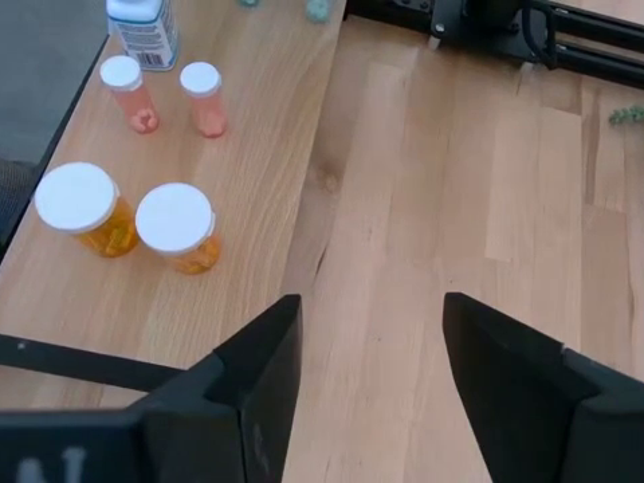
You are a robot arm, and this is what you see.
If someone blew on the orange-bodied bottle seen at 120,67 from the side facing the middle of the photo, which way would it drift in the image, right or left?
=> Left.
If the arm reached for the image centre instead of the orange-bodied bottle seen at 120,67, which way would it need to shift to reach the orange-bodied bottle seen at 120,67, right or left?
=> Left.
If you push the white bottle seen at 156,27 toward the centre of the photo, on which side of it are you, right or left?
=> Left.
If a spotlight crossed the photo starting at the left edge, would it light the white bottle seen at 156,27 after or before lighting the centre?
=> Before.
